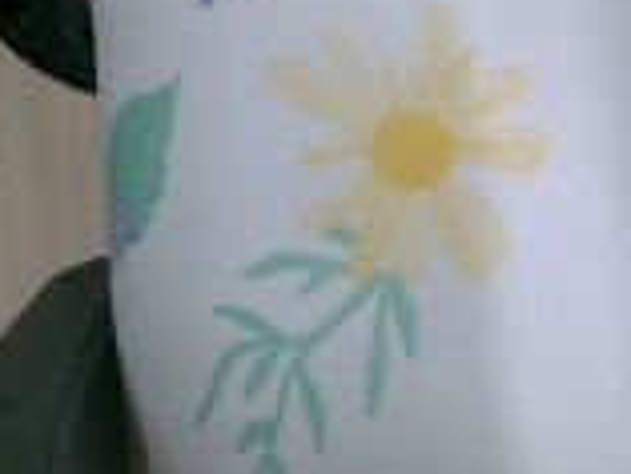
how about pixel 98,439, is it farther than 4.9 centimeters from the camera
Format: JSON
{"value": true}
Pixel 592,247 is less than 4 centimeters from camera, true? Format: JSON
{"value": false}
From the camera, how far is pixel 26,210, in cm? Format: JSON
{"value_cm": 17.1}
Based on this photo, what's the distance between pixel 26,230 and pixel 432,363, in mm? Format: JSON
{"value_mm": 132}
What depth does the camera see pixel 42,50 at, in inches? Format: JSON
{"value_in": 3.4}
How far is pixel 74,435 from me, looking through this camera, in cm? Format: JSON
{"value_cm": 6.3}
